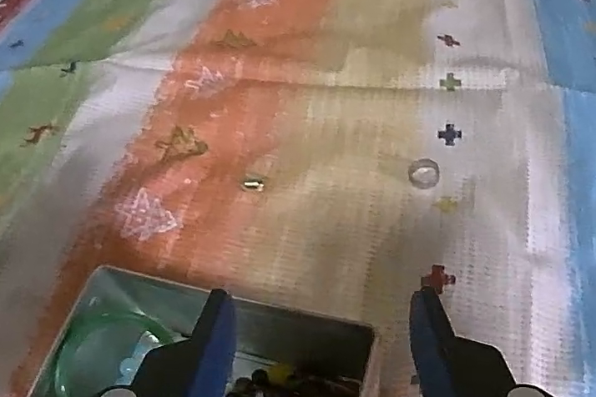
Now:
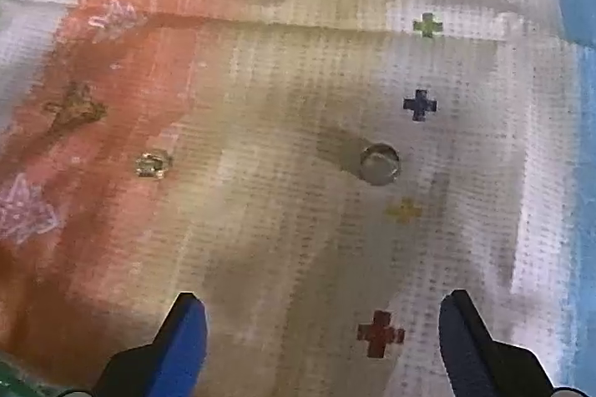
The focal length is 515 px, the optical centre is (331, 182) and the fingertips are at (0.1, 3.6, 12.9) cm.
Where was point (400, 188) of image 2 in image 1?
[440, 189]
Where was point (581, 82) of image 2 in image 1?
[564, 111]
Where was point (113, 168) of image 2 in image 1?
[220, 186]
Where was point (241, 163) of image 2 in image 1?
[323, 179]
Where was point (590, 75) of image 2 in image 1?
[570, 106]
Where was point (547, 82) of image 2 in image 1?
[539, 113]
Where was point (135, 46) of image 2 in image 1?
[229, 101]
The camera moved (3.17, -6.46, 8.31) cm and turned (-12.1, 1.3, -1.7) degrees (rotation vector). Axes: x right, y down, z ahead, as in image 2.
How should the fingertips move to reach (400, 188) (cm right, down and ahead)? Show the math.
Match in image 1: (440, 189)
Lens distortion: small
Without the rotation = (440, 189) rotated by (12.1, -1.3, 1.7) degrees = (431, 82)
Disparity in y = 82 - 188 = -106 px
Pixels from centre = 82 - 182 = -100 px
Depth = (focal length * move down - pixels from centre * move ahead) / disparity = (515 * (-6.46) - (-100) * 8.31) / (-106) = (-3326.9 - (-831)) / (-106) = -2495.9 / (-106) = 23.5 cm
Right of the camera = (x - centre x) * depth / focal length = (400 - 331) * 23.5 / 515 = 3.1 cm
Down from the camera = (y - centre y) * depth / focal length = (188 - 182) * 23.5 / 515 = 0.3 cm
From the fingertips = (right, down, depth) - fingertips = (3.1, 0.3, 23.5) - (0.1, 3.6, 12.9) = (3.0, -3.3, 10.6) cm
Between the fingers? no
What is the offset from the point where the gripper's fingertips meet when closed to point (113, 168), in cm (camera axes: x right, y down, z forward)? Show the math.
Match in image 1: (220, 186)
Lens distortion: large, but it has little effect on this depth
Without the rotation = (220, 186) rotated by (12.1, -1.3, 1.7) degrees = (207, 72)
Disparity in y = 72 - 168 = -96 px
Pixels from centre = 72 - 182 = -110 px
Depth = (focal length * move down - pixels from centre * move ahead) / disparity = (515 * (-6.46) - (-110) * 8.31) / (-96) = (-3326.9 - (-914.1)) / (-96) = -2412.8 / (-96) = 25.1 cm
Right of the camera ≈ -11.4 cm
Down from the camera ≈ -0.7 cm
From the fingertips = (right, down, depth) - fingertips = (-11.4, -0.7, 25.1) - (0.1, 3.6, 12.9) = (-11.5, -4.3, 12.2) cm
Between the fingers? no
